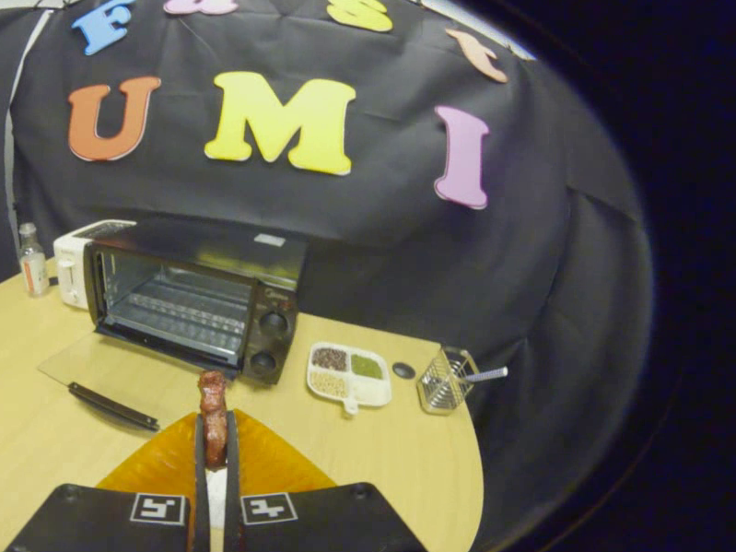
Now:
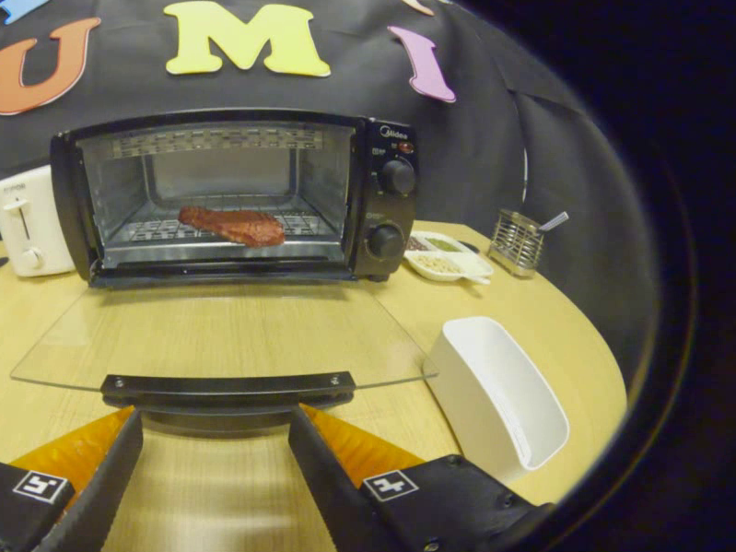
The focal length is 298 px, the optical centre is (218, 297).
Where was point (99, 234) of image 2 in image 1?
[106, 303]
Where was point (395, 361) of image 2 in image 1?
hidden
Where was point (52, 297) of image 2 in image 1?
[79, 323]
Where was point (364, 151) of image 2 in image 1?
[253, 304]
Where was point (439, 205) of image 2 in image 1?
[430, 317]
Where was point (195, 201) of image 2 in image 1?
[192, 281]
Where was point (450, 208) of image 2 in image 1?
[443, 318]
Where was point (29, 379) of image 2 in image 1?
[45, 371]
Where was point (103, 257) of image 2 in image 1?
[106, 316]
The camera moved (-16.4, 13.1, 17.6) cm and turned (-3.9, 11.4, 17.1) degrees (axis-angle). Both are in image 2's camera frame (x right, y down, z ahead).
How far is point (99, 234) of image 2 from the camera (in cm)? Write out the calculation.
Match in image 1: (106, 303)
Lens distortion: too large to triangulate
Estimated depth ≈ 28.3 cm
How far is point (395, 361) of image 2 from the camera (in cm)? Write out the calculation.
Match in image 1: hidden, so can't triangulate
Estimated depth ≈ 19.9 cm
